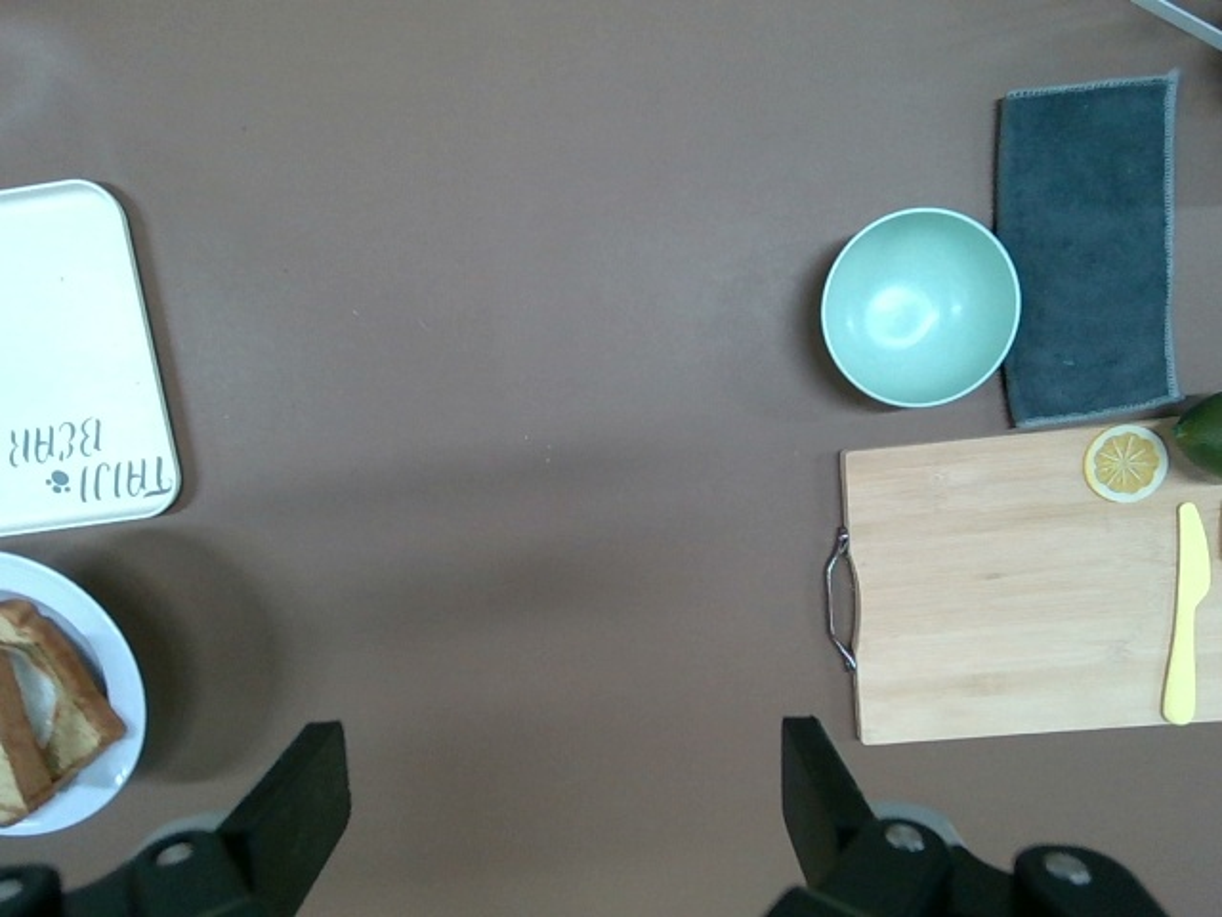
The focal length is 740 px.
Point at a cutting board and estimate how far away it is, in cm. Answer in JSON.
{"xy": [1016, 593], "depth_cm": 56.2}
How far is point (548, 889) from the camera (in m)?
0.625
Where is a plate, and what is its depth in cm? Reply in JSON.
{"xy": [62, 600], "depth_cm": 57.8}
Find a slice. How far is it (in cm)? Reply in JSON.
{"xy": [86, 726], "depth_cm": 54.7}
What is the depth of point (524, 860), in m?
0.623
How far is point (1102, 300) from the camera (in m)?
0.539
